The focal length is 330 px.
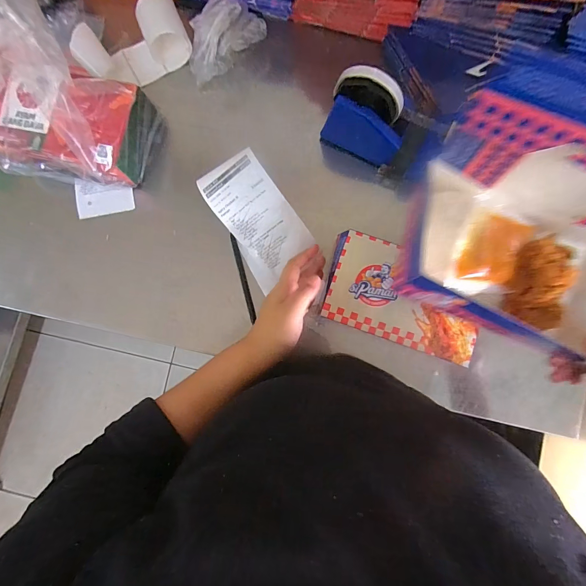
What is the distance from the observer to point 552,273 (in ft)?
0.915

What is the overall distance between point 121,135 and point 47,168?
0.379 ft

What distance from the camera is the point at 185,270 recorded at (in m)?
0.469

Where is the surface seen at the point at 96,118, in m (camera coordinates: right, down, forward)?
(-0.227, -0.202, 0.384)

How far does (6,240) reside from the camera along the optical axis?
55.8cm

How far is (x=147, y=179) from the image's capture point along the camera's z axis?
46.5 cm

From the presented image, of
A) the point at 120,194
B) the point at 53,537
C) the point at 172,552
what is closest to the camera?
the point at 53,537

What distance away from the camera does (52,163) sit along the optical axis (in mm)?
422

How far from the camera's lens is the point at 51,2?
47.4 cm

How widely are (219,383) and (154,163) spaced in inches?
13.00

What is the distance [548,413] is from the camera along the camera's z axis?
1.388 feet

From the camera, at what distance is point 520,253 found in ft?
0.942

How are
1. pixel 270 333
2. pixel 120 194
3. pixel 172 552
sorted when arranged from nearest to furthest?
1. pixel 172 552
2. pixel 270 333
3. pixel 120 194

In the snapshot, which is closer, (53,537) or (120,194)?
(53,537)

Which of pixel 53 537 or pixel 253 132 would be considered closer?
pixel 53 537

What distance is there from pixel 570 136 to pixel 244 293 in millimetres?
349

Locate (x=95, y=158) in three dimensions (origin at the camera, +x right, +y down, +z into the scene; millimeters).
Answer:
(-231, -157, 388)

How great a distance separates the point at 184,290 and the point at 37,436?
4.642 feet

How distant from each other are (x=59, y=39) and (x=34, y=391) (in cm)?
135.4

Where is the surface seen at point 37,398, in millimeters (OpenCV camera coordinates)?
(-1053, 435, 1349)

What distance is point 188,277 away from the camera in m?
0.468

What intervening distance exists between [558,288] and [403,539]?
9.18 inches

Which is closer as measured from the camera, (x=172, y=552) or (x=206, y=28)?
(x=172, y=552)
